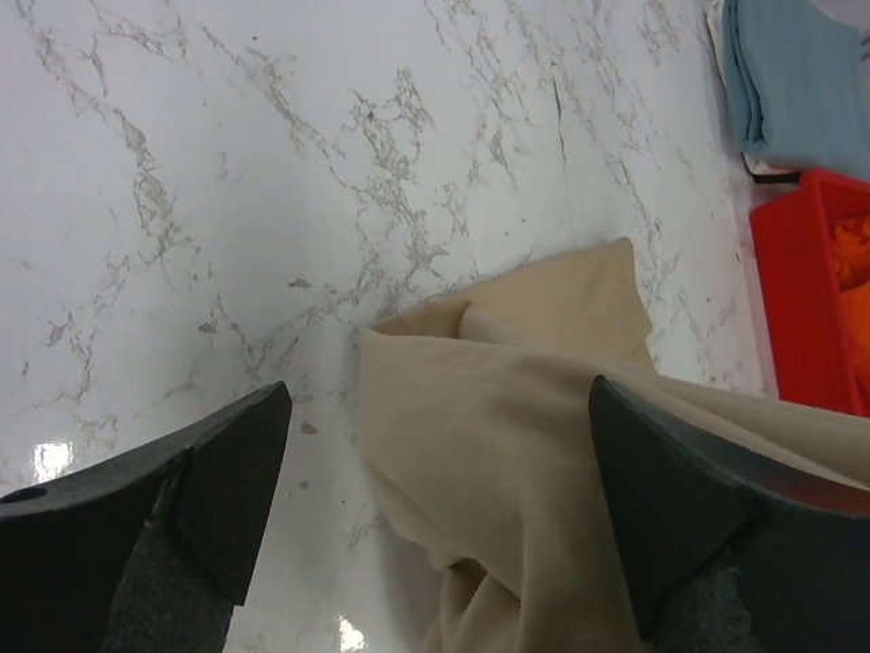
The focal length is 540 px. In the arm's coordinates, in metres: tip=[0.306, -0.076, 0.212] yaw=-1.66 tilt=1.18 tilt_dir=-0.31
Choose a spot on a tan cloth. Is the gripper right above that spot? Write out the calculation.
Tan cloth: at (476, 438)
Going straight down, the gripper lands at: (287, 430)
Offset right in the image ≈ 0.023 m
Offset up in the image ≈ -0.011 m
Image right, in the arm's axes = (cos(yaw), sin(yaw)) = (cos(-1.66), sin(-1.66)) = (-0.089, -0.996)
Image up, in the arm's axes = (-sin(yaw), cos(yaw)) = (0.996, -0.089)
Move = offset right × image right + offset up × image up = 0.023 × (-0.089, -0.996) + (-0.011) × (0.996, -0.089) = (-0.013, -0.022) m
Goal = tip + move = (0.306, -0.076) + (-0.013, -0.022) = (0.293, -0.098) m
Distance to move = √((-0.013)² + (-0.022)²) = 0.026 m
Lined up (within 0.02 m)? 0.026 ≥ 0.02, so no
